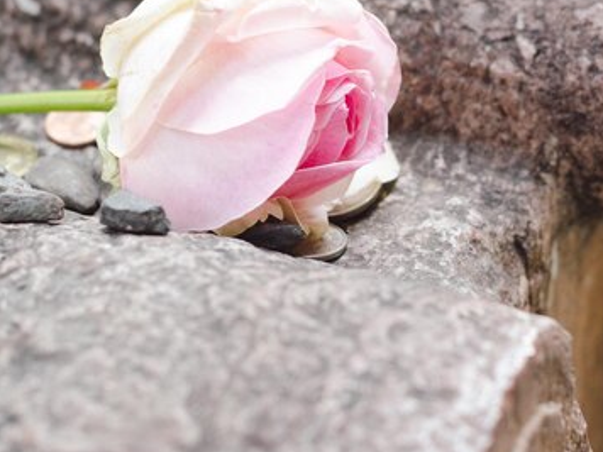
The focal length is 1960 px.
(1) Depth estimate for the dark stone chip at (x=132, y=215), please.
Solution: 459 millimeters
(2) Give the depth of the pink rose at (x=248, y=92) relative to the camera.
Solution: 458 millimeters
